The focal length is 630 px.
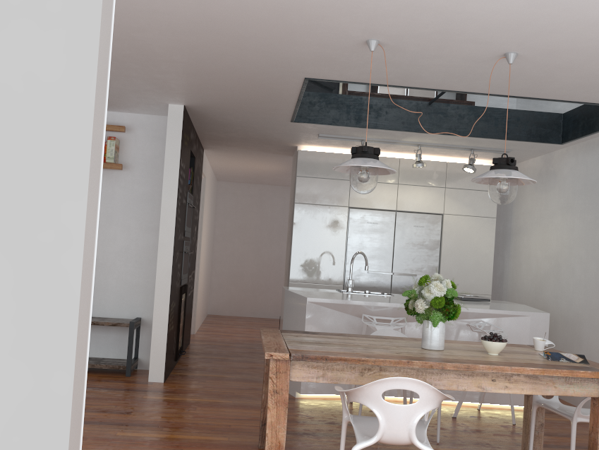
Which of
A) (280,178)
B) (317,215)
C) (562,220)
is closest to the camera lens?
(562,220)

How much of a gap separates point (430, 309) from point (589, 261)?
9.61ft

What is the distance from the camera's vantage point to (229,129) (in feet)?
21.9

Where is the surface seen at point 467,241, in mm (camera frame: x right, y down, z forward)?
(1977, 201, 7398)

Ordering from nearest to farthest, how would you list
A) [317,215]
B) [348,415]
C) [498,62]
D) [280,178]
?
[348,415] → [498,62] → [317,215] → [280,178]

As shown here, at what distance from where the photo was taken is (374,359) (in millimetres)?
3132

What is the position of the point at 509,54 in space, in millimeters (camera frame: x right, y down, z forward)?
(1238, -1008, 3748)

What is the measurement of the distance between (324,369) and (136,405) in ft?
7.11

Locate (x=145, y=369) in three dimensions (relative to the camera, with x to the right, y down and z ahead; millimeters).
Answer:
(-1510, 1413, 6084)

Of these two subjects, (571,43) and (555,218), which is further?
(555,218)

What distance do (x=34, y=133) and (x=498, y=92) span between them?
157 inches

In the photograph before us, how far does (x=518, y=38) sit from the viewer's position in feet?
11.5

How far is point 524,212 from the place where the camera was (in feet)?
23.9

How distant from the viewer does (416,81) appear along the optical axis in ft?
14.7

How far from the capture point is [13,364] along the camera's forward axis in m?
1.21

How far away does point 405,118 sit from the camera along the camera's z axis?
20.2ft

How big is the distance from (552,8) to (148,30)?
225 cm

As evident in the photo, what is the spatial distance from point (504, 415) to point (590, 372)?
2205mm

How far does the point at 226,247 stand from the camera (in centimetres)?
1174

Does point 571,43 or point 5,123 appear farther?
point 571,43

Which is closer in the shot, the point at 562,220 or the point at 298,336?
the point at 298,336

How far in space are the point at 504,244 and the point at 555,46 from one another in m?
4.49

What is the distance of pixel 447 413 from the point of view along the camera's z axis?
5.17 meters
